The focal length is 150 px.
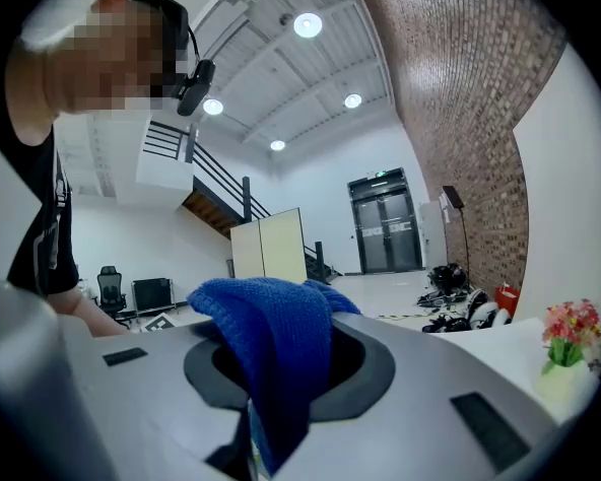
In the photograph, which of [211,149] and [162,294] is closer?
[162,294]

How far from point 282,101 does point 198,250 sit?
207.62 inches

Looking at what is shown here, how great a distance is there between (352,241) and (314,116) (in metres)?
4.767

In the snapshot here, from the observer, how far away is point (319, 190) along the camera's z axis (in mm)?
5458

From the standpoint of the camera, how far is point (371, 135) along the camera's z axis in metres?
4.328

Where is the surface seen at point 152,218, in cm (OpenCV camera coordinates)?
(-347.0, -47.9, 271.5)

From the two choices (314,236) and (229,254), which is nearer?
(229,254)

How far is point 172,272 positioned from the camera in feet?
9.776

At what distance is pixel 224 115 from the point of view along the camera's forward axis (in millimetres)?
3931

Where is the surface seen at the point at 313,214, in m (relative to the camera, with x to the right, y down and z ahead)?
(0.473, -0.957, 5.610)

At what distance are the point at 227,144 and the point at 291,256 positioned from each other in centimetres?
491.1

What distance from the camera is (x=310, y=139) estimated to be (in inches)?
216.25

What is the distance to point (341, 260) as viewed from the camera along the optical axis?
5128 millimetres

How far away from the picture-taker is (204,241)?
3.766m

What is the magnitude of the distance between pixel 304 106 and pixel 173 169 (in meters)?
4.608

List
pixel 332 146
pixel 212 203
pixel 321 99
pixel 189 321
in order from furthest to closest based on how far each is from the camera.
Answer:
pixel 332 146 → pixel 321 99 → pixel 212 203 → pixel 189 321

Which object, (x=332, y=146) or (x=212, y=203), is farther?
(x=332, y=146)

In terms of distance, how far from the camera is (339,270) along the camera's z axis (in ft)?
16.945

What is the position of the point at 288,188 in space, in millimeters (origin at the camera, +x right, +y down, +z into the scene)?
(-477, -2174, 6142)

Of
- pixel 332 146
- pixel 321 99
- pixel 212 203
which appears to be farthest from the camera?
pixel 332 146

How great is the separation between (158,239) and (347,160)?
6054 millimetres

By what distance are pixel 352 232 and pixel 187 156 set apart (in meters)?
4.960

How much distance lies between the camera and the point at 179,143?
228.4cm
